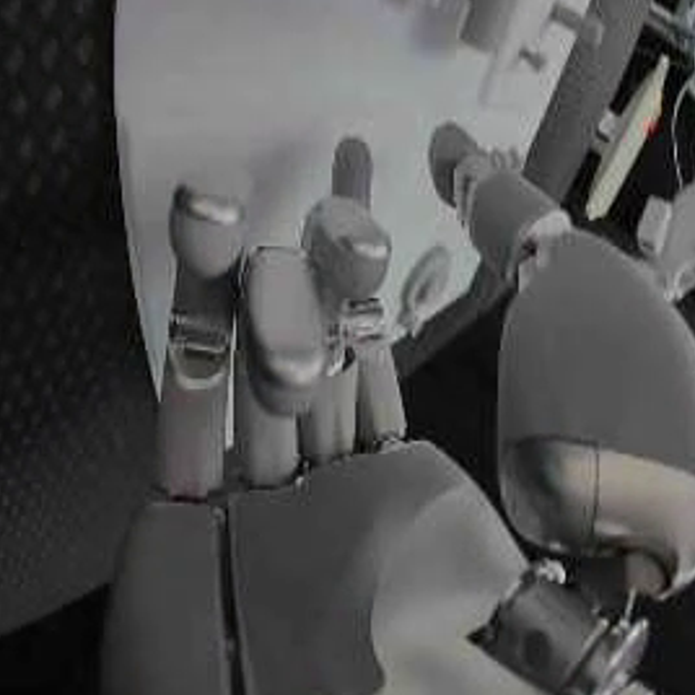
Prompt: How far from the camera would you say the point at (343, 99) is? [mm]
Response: 145

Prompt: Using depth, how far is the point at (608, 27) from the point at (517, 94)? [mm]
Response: 249

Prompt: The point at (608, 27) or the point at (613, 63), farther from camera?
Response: point at (613, 63)

